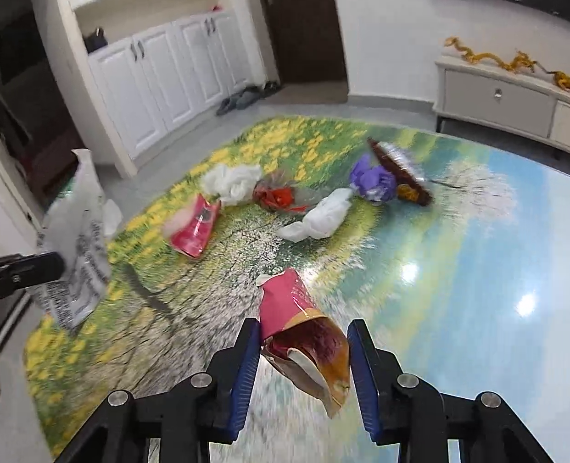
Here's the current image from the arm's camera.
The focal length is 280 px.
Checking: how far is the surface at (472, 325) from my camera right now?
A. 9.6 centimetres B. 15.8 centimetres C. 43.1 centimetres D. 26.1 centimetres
B

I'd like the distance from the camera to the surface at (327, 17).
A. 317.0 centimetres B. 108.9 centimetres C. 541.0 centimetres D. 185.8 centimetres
D

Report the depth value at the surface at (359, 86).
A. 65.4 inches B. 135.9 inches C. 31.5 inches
A

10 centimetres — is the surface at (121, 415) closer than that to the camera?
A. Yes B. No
A

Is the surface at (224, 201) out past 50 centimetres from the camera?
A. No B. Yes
A

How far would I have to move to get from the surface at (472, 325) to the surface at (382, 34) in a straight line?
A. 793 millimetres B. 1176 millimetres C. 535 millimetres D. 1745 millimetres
D

